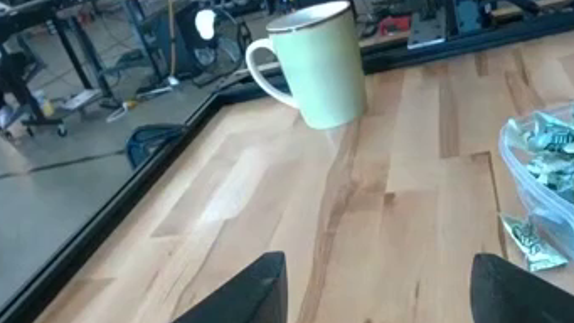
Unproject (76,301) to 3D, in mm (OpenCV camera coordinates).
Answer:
(-139, 94, 370)

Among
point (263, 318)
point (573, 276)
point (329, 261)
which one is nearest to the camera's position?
point (263, 318)

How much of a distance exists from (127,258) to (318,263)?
0.15m

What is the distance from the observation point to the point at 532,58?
43.0cm

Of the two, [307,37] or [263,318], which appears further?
[307,37]

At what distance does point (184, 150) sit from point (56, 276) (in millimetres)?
171

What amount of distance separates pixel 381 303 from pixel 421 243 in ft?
0.15

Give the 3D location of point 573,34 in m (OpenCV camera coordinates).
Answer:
(0.241, -0.107, 0.442)

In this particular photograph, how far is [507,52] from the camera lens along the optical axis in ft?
1.50

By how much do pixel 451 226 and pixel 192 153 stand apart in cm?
27.4

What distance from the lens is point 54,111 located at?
11.683ft

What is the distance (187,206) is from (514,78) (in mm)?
273

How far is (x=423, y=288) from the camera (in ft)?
0.88

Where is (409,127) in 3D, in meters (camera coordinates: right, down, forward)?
(0.094, -0.026, 0.410)

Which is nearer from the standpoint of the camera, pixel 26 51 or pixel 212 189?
pixel 212 189

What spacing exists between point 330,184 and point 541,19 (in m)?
0.29

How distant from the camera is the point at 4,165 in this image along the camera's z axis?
10.010ft

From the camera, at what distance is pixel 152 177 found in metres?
0.49

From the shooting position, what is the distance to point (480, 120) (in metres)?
0.38

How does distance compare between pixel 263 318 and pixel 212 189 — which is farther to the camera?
pixel 212 189

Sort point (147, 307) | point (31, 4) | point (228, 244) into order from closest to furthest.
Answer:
point (147, 307)
point (228, 244)
point (31, 4)

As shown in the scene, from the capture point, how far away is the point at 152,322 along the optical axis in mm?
324

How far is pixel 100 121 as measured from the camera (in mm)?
3129
